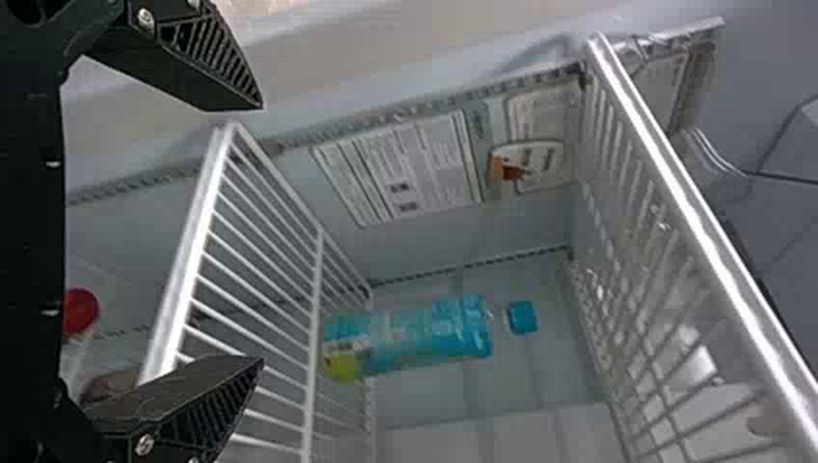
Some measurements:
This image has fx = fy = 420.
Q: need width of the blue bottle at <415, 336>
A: 5.2 centimeters
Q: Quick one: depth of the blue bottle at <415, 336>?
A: 38.0 centimeters
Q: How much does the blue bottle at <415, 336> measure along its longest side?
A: 15.9 centimeters
